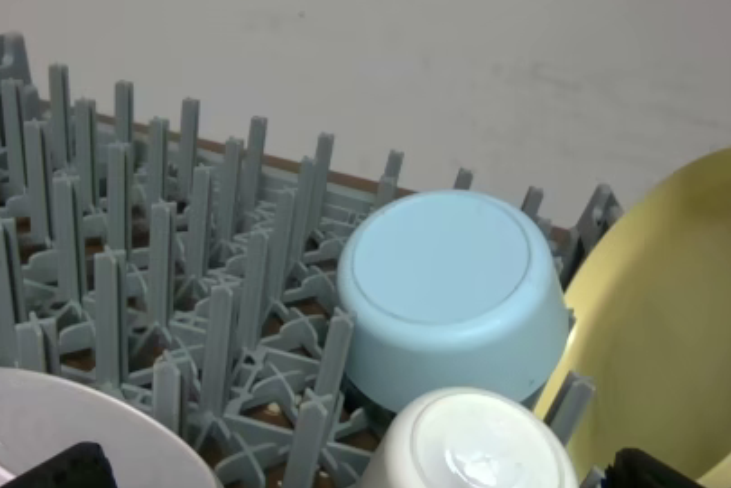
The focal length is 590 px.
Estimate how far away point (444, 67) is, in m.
0.561
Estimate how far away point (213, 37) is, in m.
0.573
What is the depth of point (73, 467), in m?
0.084
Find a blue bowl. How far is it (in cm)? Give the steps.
Pixel: (450, 297)
Endpoints: (347, 310), (560, 287)
Size in the image = √((560 - 347)² + (310 - 287)²) = 214 px
True size ≈ 9.3 cm
Distance = focal length · true size / size in the image = 590 · 9.3 / 214 = 25.6 cm
